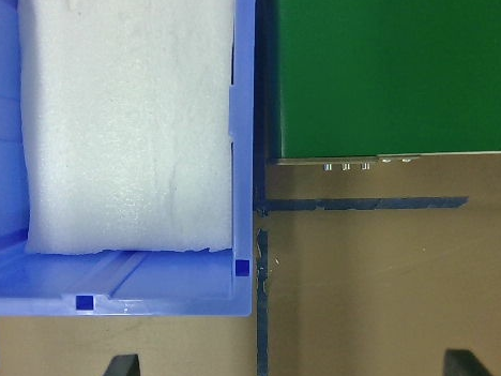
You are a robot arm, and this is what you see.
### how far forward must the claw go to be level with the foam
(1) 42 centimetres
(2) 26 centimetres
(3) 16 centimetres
2

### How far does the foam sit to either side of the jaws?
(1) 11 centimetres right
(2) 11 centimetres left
2

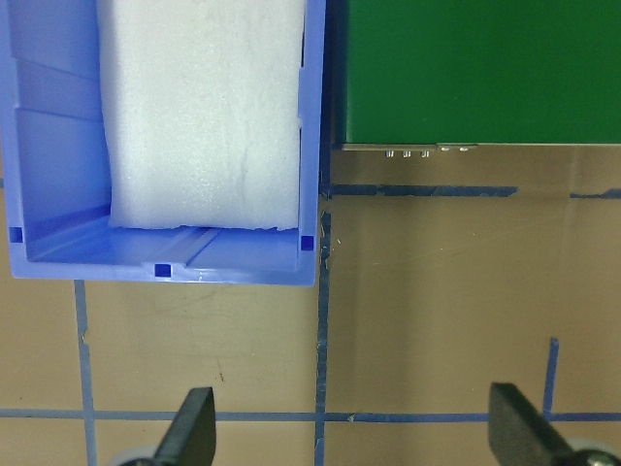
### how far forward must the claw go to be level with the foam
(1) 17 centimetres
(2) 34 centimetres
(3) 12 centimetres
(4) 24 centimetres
4

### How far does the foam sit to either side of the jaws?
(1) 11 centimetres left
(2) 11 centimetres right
1

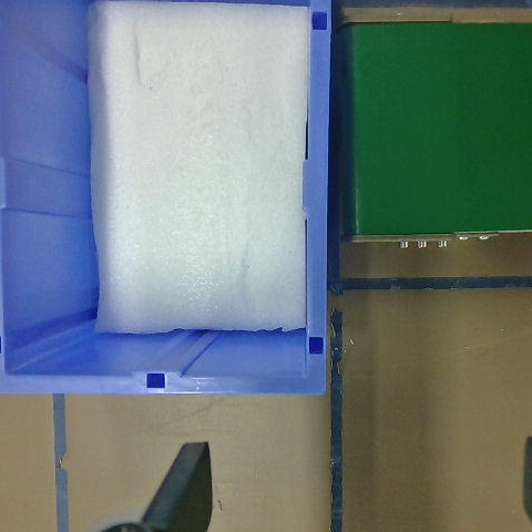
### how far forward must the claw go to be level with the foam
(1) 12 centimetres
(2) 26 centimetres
2

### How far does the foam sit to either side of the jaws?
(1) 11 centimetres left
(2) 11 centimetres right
1

